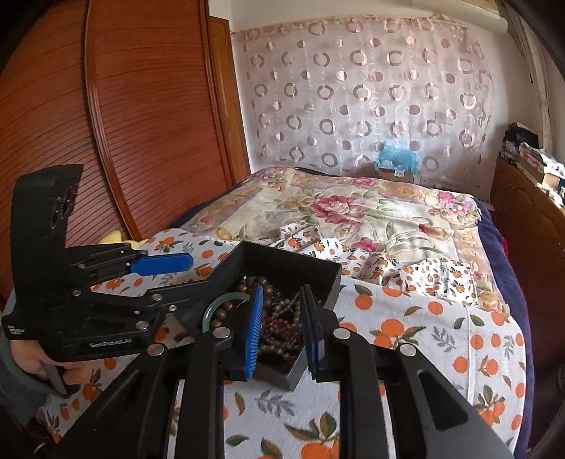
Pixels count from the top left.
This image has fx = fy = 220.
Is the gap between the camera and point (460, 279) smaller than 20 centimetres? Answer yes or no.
no
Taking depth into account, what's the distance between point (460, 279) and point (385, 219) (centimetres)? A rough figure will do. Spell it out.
forty-four centimetres
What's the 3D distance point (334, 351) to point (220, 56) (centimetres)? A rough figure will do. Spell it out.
two hundred thirty-one centimetres
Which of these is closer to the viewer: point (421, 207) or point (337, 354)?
point (337, 354)
